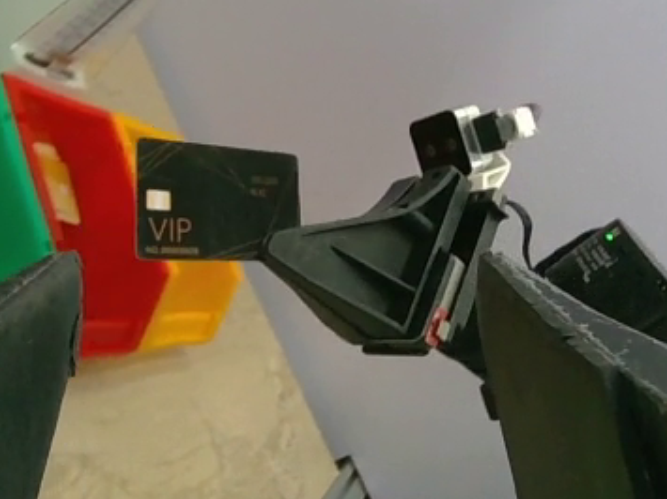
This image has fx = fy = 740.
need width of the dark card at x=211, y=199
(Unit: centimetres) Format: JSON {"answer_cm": 5.1}
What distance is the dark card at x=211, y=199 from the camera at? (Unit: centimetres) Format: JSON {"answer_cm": 33.3}
